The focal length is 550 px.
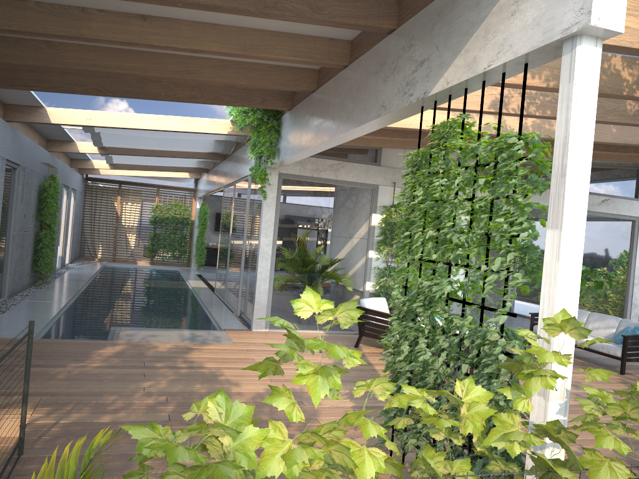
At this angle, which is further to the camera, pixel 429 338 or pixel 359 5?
pixel 359 5

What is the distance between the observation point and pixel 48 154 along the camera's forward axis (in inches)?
507

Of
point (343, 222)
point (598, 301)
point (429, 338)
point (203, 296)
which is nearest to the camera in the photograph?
point (429, 338)

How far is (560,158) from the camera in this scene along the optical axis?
8.72 ft

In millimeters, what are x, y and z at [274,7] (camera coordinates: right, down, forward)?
(-348, -1784, 4257)

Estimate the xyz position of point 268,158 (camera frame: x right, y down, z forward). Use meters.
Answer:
(-0.78, -1.25, 8.52)

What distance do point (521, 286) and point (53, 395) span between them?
4.22 metres

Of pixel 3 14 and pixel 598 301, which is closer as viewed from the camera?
pixel 3 14

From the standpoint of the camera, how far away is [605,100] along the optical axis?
6735 millimetres

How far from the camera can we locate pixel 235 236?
11.7 m

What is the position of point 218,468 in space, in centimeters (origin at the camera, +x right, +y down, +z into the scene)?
(-25, 56, 136)

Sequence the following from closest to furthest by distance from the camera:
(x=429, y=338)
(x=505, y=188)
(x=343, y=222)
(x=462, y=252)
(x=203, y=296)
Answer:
(x=505, y=188), (x=462, y=252), (x=429, y=338), (x=343, y=222), (x=203, y=296)

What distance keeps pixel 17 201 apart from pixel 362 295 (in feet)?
21.5

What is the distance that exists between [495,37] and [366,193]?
21.5 ft

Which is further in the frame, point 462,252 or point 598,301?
point 598,301

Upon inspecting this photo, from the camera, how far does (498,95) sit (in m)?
6.28

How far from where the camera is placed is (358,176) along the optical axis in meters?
9.60

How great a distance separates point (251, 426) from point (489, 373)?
2002 mm

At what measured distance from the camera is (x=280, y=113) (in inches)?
328

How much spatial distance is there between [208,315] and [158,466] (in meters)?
7.16

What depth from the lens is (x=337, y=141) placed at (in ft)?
20.0

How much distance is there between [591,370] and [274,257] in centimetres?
741

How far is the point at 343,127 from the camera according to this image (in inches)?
220
